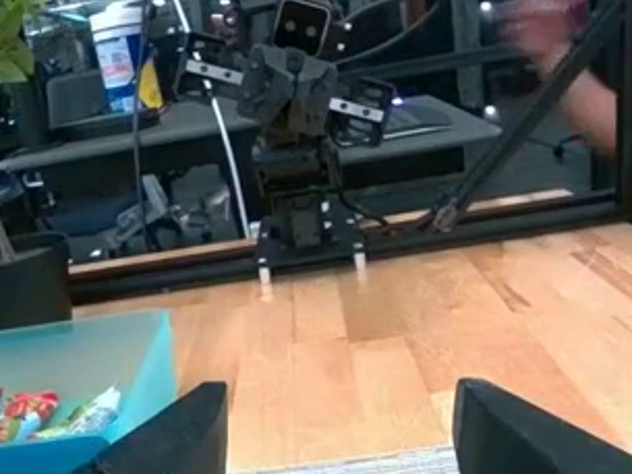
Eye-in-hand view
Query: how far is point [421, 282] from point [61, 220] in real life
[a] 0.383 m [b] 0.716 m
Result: [b] 0.716 m
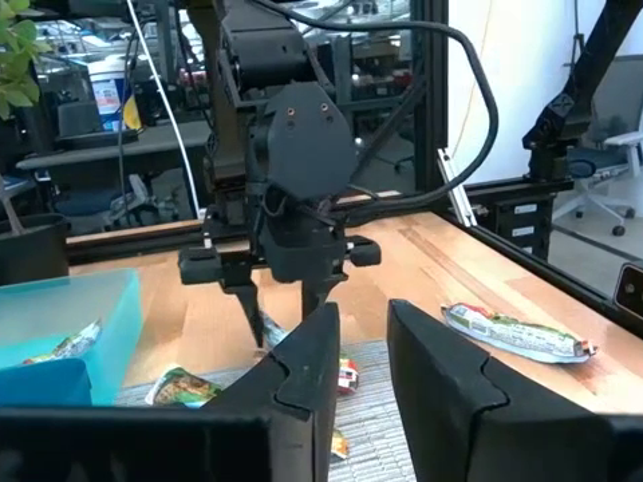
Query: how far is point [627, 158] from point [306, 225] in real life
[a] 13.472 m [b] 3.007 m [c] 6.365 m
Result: [b] 3.007 m
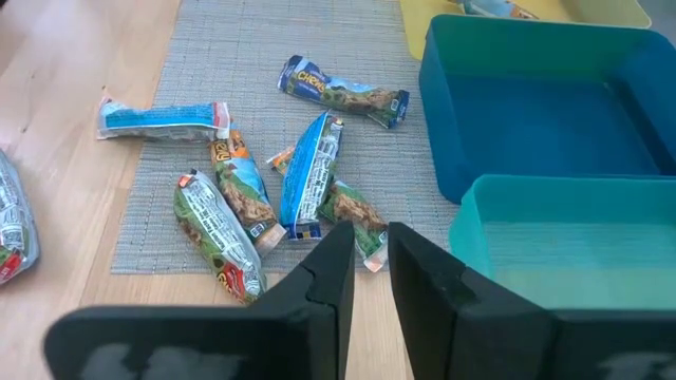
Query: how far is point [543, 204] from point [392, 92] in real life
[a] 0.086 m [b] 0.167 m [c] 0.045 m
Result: [b] 0.167 m
